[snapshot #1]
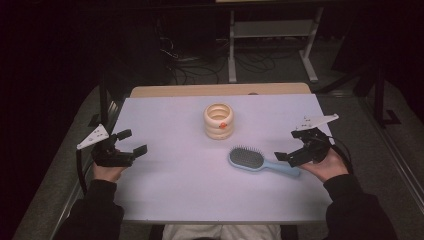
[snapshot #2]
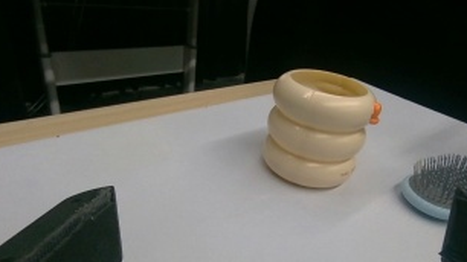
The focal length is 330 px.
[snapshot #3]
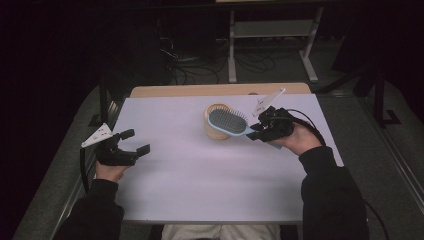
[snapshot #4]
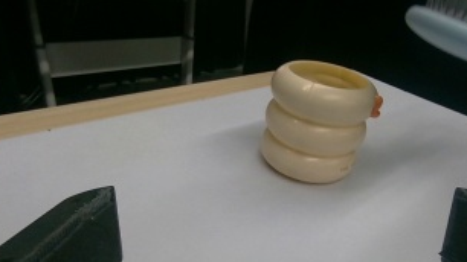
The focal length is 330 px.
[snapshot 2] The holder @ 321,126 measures 9.8 centimeters across.
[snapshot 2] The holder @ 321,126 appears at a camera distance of 30.2 centimeters.
